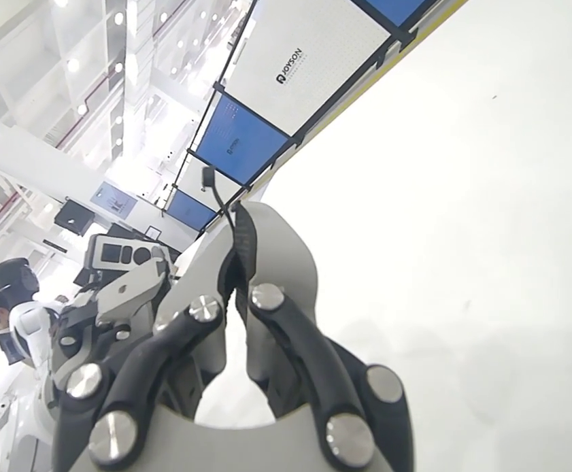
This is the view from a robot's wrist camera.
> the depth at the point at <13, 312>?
51.2 inches
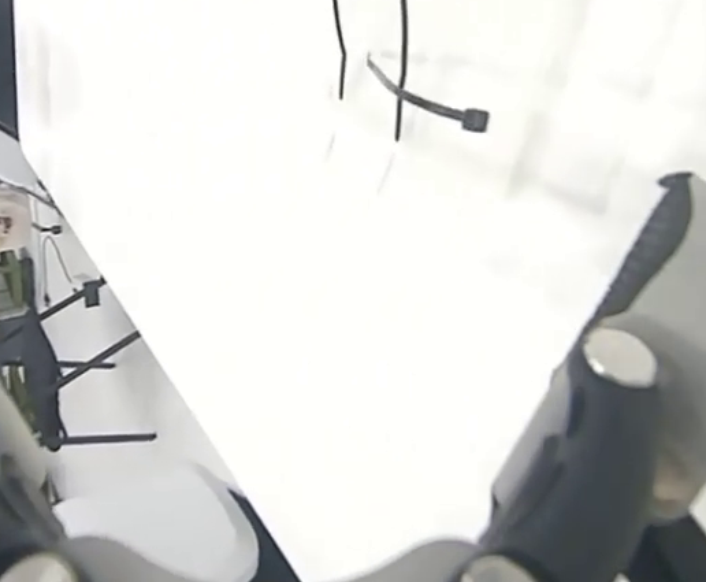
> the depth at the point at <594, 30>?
5.9 inches
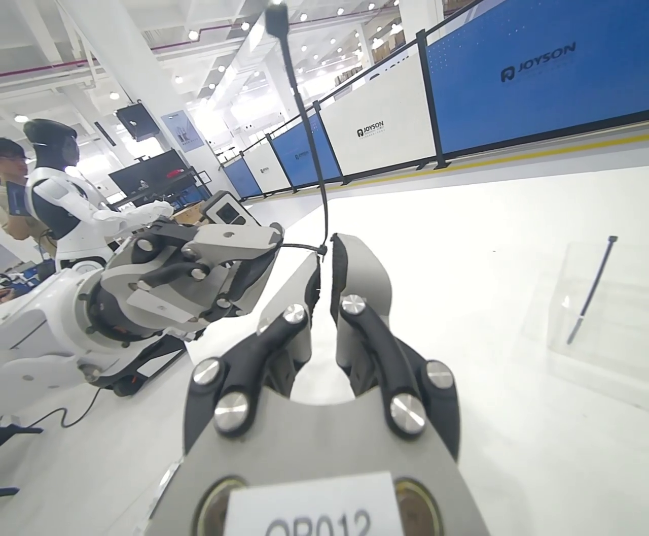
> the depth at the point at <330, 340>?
11.1 inches
